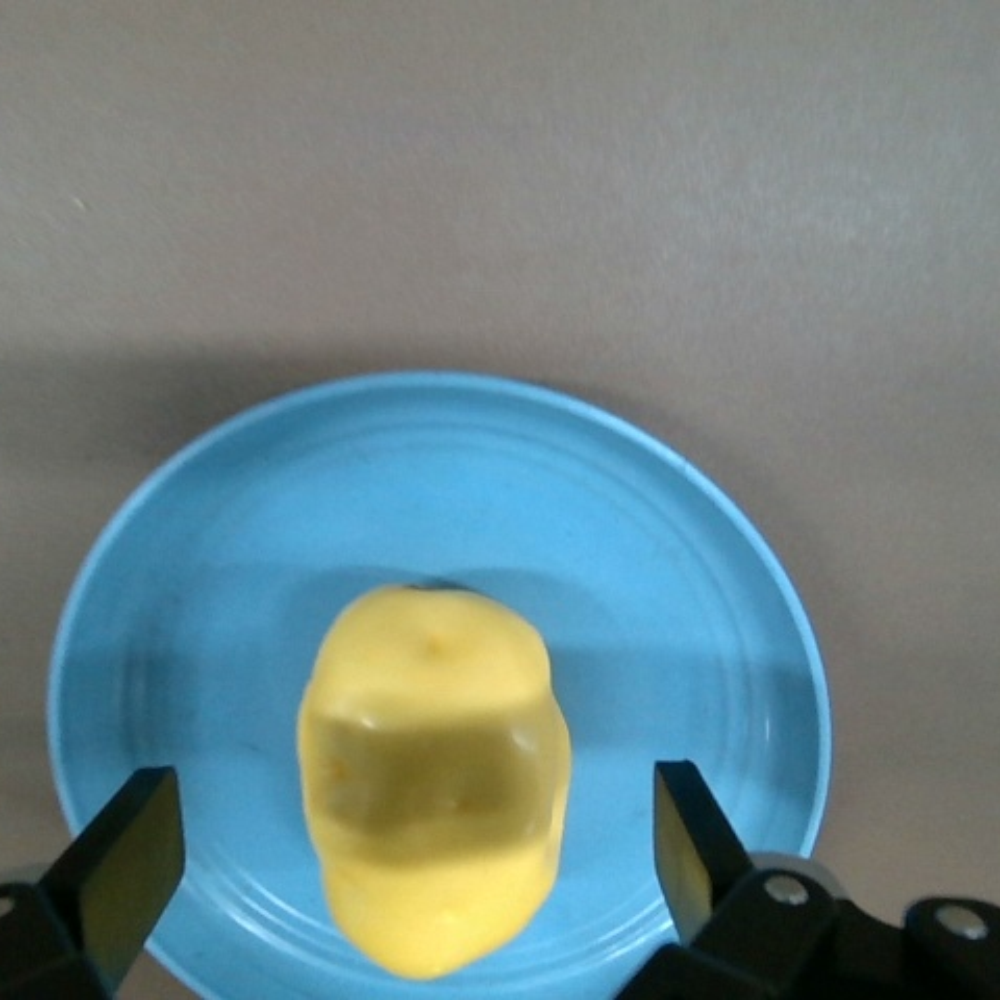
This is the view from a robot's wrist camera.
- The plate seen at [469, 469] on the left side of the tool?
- No.
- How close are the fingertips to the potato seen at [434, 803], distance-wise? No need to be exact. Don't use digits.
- One centimetre.
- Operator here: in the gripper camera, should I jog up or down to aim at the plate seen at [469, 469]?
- Up.
